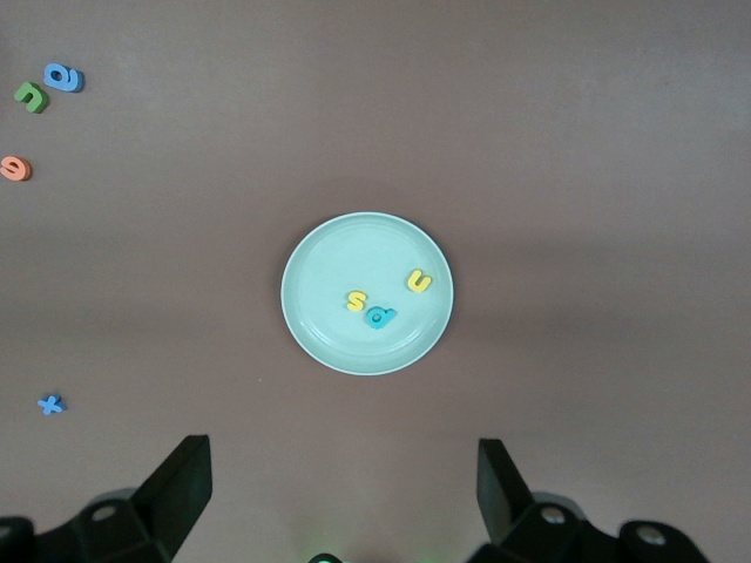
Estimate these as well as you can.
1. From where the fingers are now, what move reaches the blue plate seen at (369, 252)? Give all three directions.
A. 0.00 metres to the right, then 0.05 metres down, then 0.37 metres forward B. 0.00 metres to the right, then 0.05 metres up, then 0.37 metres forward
B
